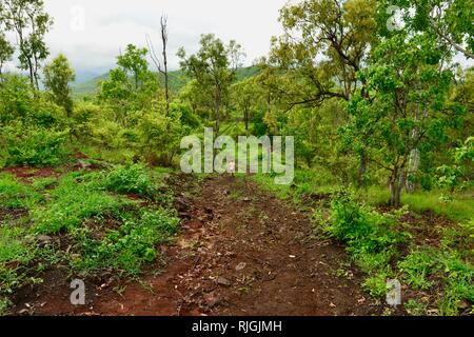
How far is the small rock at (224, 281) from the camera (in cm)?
657.4
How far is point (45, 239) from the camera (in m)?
6.746
